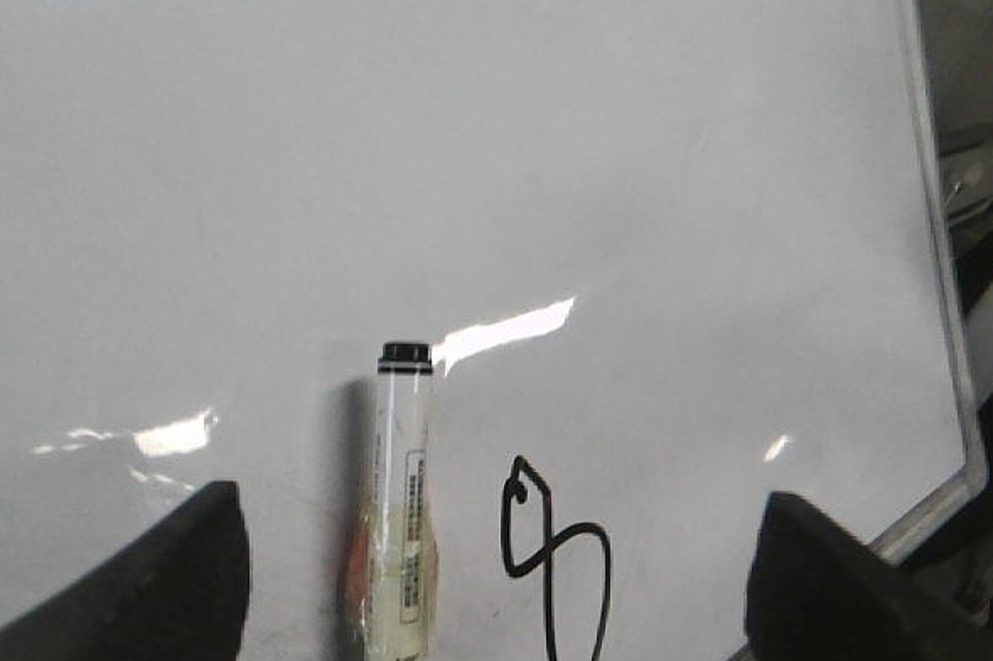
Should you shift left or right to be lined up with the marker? Left
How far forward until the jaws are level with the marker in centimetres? Around 7.1 centimetres
